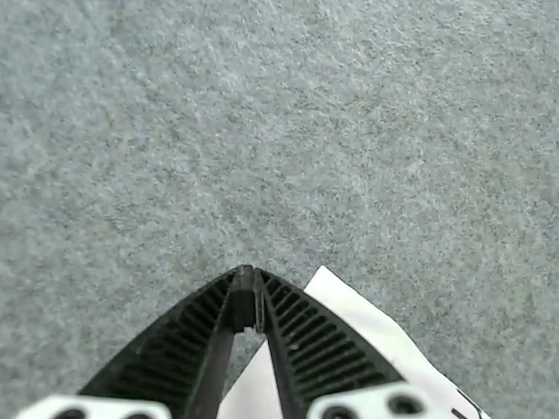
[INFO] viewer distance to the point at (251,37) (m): 0.184
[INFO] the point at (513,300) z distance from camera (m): 0.183
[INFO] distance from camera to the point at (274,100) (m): 0.179
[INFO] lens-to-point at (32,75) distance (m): 0.157
